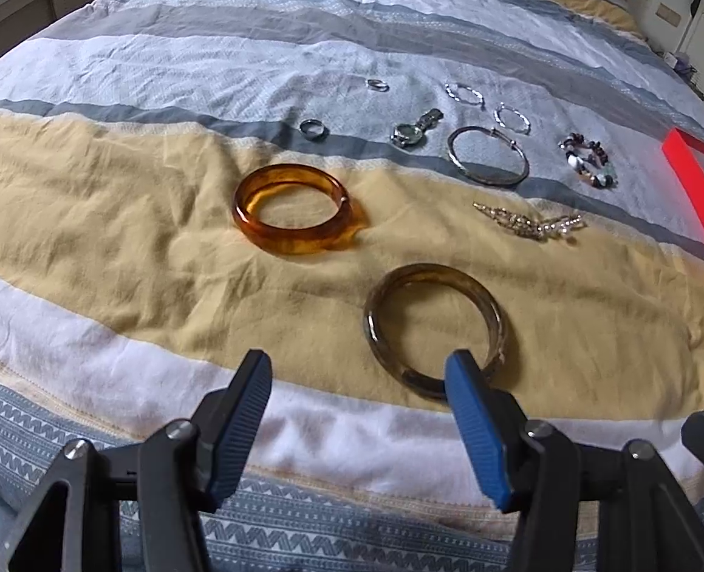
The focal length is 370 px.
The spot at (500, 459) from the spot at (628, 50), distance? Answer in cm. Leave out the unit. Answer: 125.5
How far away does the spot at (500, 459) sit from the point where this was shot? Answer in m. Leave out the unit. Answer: 0.069
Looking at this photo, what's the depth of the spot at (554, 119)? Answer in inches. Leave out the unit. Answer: 13.1
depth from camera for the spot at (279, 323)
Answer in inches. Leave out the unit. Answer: 7.3
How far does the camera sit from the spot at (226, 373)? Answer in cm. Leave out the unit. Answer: 17.3
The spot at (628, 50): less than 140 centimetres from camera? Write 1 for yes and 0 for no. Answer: 1
